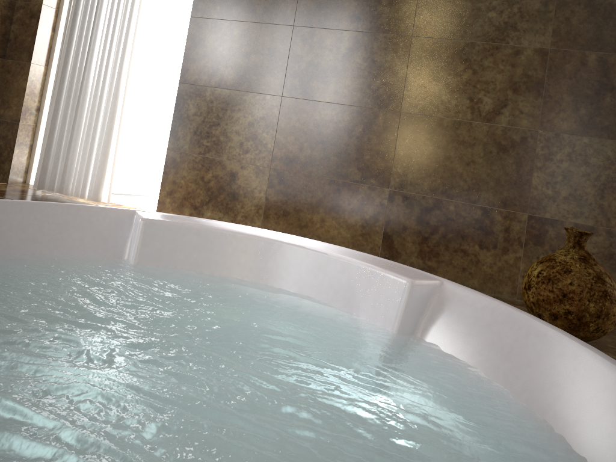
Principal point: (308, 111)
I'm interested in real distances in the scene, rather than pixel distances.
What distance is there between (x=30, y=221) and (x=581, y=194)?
6.64ft

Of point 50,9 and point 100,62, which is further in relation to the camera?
point 50,9

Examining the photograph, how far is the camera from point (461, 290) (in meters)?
1.30

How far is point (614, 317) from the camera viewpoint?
1.23 m

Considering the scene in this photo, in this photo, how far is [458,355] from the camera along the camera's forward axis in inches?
46.7

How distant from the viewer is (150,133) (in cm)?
360

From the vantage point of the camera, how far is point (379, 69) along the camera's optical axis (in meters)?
2.44

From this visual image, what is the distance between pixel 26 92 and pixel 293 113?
167cm

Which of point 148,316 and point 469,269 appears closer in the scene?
point 148,316

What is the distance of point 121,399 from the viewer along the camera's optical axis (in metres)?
0.78

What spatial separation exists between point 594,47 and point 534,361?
61.4 inches

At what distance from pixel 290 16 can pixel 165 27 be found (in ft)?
4.51

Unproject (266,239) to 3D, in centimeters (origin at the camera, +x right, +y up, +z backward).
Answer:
(-12, -39, -157)

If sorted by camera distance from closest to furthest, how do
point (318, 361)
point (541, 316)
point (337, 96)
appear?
point (318, 361) → point (541, 316) → point (337, 96)

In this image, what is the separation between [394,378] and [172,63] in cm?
301

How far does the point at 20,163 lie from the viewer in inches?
121

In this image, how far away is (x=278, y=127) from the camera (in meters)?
2.56

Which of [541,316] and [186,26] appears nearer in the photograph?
[541,316]

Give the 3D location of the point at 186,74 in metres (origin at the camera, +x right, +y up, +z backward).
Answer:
(-0.64, 0.19, -2.74)

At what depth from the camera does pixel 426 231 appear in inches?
90.6

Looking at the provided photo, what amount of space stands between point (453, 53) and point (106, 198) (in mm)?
1939

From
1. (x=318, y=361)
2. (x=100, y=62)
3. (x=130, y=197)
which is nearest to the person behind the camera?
(x=318, y=361)

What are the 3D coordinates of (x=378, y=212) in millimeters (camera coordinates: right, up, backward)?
(320, -459, -2373)
